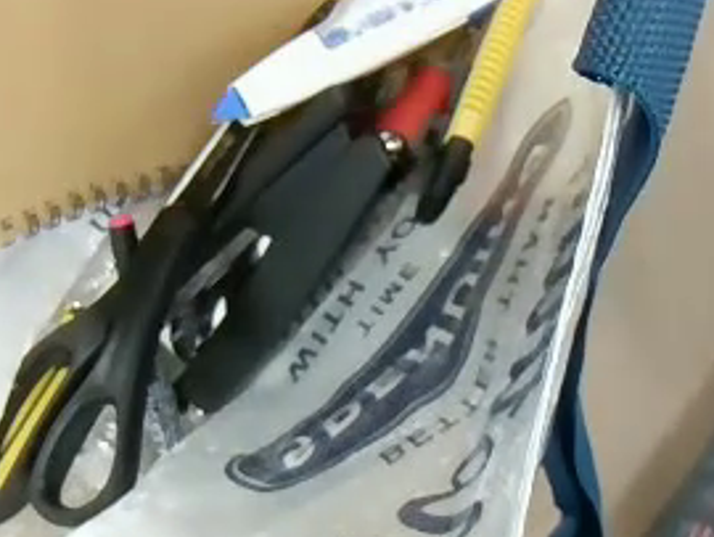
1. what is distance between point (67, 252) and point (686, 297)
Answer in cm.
Approx. 24.3 centimeters
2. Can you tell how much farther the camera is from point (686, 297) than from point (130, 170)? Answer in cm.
Approx. 8.0 centimeters
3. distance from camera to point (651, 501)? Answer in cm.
Approx. 36.1 centimeters
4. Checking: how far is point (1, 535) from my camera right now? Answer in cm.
Approx. 34.9 centimeters
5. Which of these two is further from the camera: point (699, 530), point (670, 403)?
Point (670, 403)
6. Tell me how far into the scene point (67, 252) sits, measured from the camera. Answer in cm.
Approx. 35.8 centimeters
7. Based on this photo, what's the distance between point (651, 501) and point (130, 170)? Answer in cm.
Approx. 23.4 centimeters
